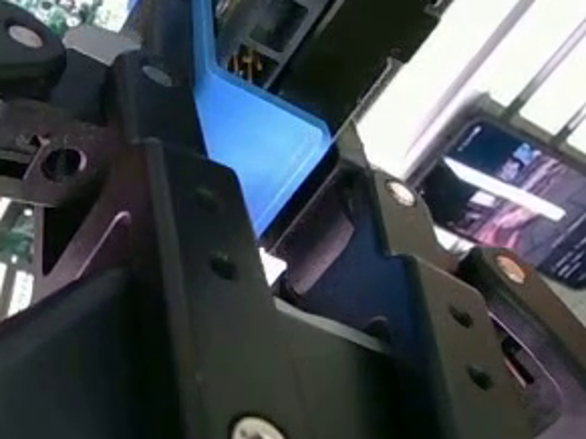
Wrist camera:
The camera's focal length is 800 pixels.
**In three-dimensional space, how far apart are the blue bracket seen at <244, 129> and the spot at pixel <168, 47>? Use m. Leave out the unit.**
0.019

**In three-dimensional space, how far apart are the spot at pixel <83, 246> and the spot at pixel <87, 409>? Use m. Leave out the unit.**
0.035

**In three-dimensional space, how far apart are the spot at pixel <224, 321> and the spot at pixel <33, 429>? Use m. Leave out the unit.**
0.020

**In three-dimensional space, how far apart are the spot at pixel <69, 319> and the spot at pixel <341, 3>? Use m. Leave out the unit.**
0.078

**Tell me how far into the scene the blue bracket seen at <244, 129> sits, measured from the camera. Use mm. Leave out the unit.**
132

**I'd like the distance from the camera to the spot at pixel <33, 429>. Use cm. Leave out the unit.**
6.6

